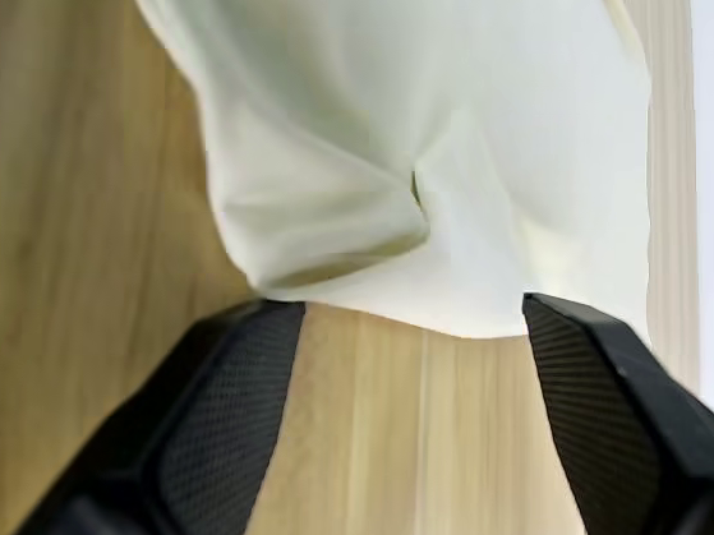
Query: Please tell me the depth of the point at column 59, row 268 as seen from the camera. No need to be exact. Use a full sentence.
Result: From where the picture was taken, the point at column 59, row 268 is about 3in away.
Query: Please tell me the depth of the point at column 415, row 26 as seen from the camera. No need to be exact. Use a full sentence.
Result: From where the picture was taken, the point at column 415, row 26 is about 5in away.
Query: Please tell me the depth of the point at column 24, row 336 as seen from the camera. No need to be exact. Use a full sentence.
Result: From where the picture was taken, the point at column 24, row 336 is about 3in away.
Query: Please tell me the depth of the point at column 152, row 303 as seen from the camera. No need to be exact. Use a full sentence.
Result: From where the picture was taken, the point at column 152, row 303 is about 3in away.
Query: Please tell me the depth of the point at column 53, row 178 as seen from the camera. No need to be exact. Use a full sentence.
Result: From where the picture was taken, the point at column 53, row 178 is about 3in away.
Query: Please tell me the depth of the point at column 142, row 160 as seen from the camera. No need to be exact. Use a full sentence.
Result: From where the picture was taken, the point at column 142, row 160 is about 3in away.
